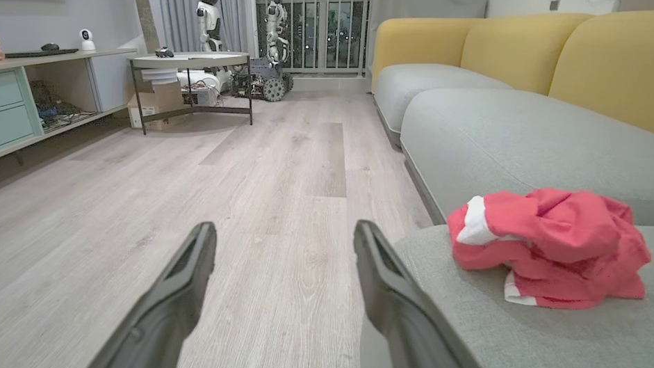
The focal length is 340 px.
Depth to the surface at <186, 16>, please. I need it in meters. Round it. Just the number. 3.3
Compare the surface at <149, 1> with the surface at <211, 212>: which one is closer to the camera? surface at <211, 212>
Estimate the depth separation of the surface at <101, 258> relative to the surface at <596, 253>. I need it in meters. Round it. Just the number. 0.6
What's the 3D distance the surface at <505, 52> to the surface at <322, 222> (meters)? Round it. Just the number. 1.6
